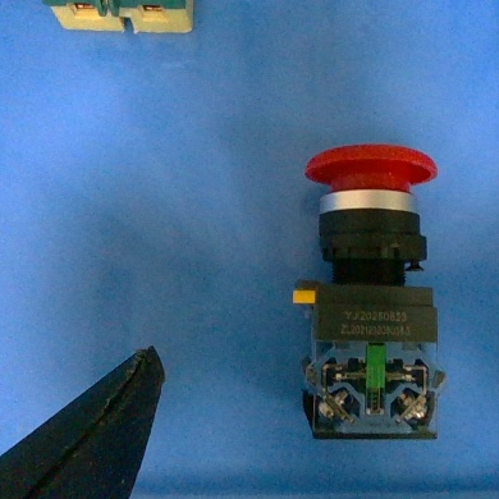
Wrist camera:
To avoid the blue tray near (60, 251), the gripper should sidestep right.
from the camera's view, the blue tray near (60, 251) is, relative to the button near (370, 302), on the left.
